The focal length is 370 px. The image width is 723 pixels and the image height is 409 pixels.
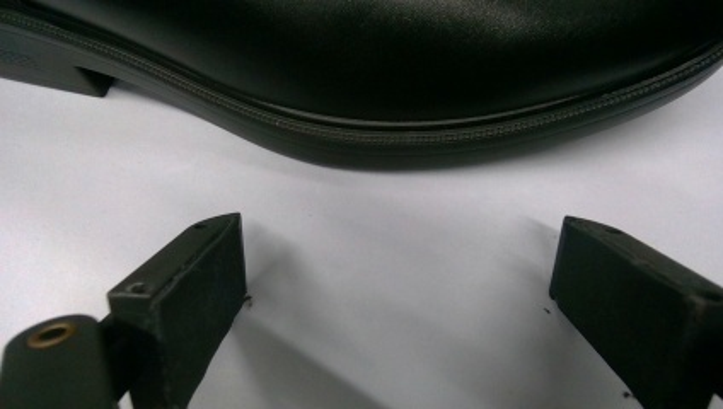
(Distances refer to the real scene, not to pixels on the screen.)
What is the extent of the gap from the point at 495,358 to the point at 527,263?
0.097ft

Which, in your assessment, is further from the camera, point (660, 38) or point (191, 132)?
point (191, 132)

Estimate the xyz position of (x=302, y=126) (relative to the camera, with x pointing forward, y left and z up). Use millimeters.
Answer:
(107, 17, 22)

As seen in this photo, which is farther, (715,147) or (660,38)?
(715,147)

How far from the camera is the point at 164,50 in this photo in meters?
0.102

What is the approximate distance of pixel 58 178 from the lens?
0.416ft

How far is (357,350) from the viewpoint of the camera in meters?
0.107

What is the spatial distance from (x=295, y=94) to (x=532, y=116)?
0.066 metres

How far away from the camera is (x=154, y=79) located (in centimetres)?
10.8

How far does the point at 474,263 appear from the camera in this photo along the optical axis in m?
0.118

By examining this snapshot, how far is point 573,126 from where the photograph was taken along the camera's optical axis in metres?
0.105

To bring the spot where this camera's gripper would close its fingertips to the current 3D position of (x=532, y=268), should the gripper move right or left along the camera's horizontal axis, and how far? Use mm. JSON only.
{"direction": "right", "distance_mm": 41}

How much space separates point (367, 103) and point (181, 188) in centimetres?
7.1

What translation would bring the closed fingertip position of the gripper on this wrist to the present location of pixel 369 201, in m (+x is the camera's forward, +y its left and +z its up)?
(0.013, 0.006, 0.007)

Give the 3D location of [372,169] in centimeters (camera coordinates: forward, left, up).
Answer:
(12.9, -0.4, 1.2)

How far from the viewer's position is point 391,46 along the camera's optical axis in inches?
3.74

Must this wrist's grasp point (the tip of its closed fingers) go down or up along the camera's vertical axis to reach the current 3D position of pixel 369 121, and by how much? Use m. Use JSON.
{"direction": "up", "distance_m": 0.030}

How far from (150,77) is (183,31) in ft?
0.068

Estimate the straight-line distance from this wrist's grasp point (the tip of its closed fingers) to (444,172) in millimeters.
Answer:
32

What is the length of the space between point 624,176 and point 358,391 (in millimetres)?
115

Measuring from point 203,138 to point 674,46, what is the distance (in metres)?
0.145

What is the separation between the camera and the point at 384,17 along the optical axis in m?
0.093

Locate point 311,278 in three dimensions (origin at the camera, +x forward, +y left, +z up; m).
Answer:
(0.115, 0.015, -0.023)

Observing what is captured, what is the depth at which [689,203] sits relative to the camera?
125mm
